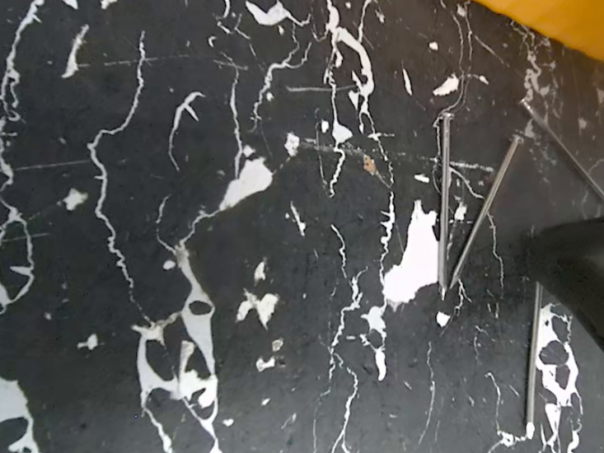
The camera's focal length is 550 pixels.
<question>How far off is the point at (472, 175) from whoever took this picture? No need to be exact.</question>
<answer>236 mm</answer>
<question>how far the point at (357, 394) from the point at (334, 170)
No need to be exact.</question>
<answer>81 mm</answer>
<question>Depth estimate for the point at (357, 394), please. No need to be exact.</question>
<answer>207 mm</answer>
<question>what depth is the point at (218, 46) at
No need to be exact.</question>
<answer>209 mm</answer>
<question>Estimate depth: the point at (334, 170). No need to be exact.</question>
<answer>216 mm</answer>
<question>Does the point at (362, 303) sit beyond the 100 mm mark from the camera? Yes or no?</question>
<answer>yes</answer>
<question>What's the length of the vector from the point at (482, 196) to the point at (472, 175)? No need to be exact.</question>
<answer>10 mm</answer>
